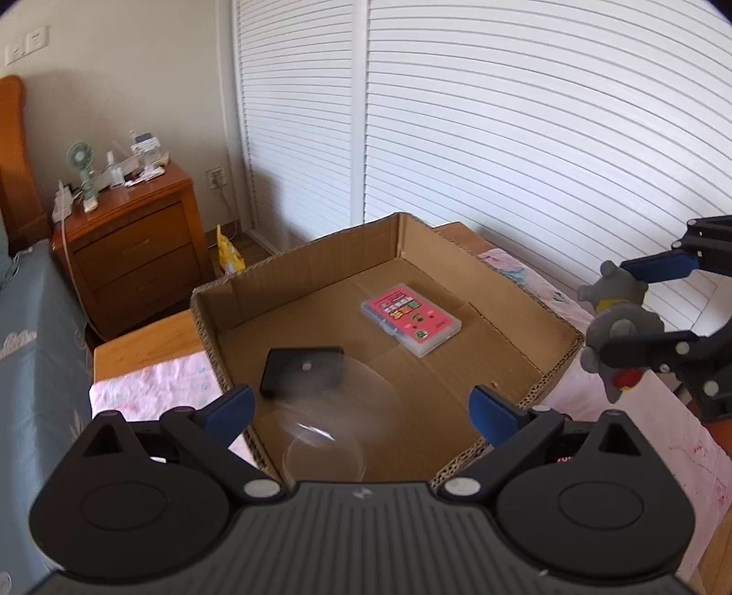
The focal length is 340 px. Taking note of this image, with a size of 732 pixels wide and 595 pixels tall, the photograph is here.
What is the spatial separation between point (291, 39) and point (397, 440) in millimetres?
1014

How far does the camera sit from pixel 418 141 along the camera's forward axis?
1.978 ft

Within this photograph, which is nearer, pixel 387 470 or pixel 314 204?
pixel 387 470

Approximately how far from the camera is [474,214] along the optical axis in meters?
0.59

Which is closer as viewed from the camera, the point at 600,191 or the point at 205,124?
the point at 600,191

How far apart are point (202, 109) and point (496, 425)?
1.44 meters

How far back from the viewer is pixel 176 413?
3.33 inches

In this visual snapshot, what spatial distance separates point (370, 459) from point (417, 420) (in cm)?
4.9

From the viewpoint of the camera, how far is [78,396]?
1.673ft

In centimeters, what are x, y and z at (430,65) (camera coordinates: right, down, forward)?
(12.4, -43.4, 48.8)

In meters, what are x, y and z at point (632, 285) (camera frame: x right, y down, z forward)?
(0.164, -0.014, 0.157)

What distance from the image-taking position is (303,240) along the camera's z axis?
121.4cm

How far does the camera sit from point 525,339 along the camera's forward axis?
0.959 feet

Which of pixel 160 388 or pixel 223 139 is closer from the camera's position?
pixel 160 388

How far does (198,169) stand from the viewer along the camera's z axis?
1214 millimetres

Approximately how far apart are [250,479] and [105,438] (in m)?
0.05

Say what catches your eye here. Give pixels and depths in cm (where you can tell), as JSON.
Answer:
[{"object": "cardboard box", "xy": [320, 270], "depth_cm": 36.0}, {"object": "clear plastic jar", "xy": [329, 426]}, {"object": "pink card box", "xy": [411, 318], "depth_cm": 31.8}, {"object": "black case", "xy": [302, 371], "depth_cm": 27.4}]

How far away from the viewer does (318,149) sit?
0.90 m
